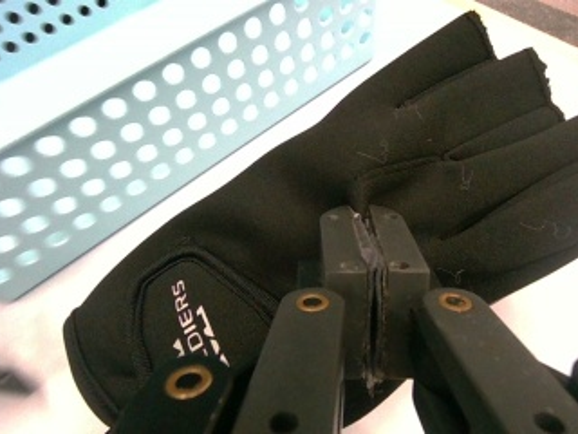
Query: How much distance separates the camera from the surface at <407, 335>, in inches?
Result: 3.0 in
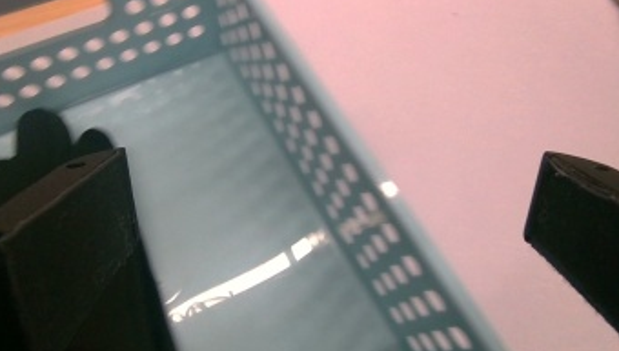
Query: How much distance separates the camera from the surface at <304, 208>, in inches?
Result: 9.1 in
